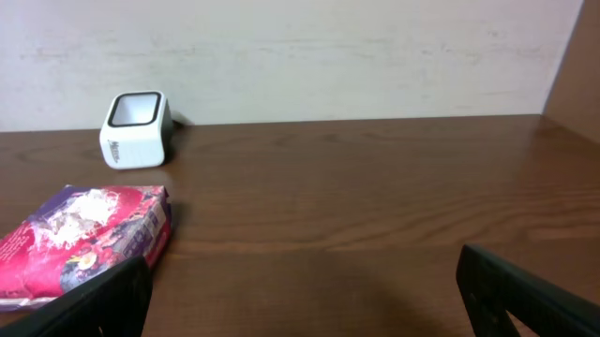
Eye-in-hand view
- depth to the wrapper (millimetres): 274
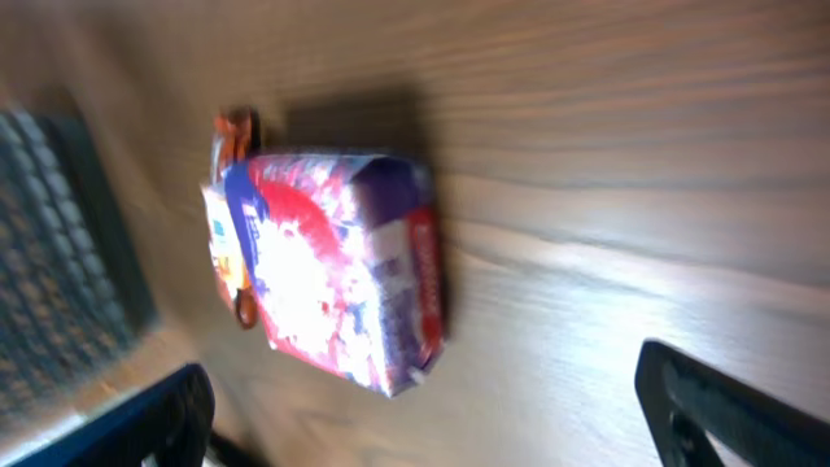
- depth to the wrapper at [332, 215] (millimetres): 192
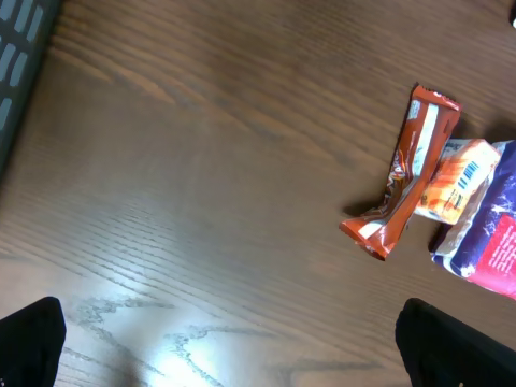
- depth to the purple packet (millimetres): 298
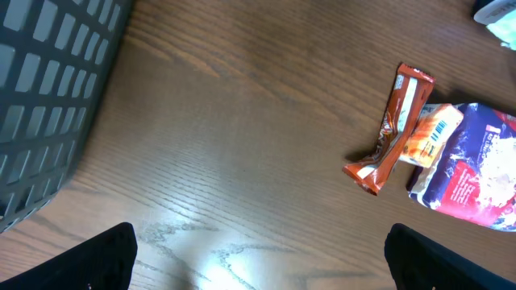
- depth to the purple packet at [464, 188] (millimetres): 298
